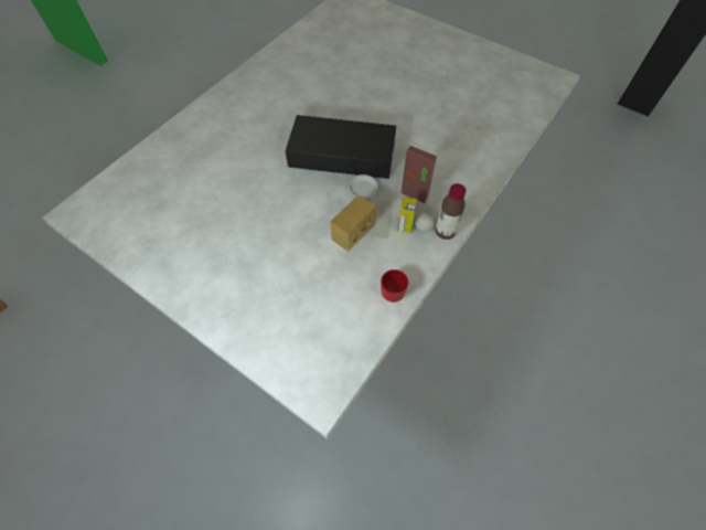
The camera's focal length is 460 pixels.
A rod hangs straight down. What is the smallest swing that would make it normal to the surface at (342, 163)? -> roughly 90 degrees
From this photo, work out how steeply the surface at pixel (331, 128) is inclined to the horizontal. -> roughly 0 degrees
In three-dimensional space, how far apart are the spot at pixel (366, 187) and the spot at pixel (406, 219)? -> roughly 147 millimeters
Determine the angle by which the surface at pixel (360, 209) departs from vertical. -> roughly 90 degrees
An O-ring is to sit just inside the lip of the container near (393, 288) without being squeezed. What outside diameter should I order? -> roughly 47 millimeters
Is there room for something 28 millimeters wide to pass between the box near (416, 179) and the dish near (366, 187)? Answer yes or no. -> yes
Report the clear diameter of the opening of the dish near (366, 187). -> roughly 60 millimeters
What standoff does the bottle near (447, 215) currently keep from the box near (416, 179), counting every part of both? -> roughly 59 millimeters
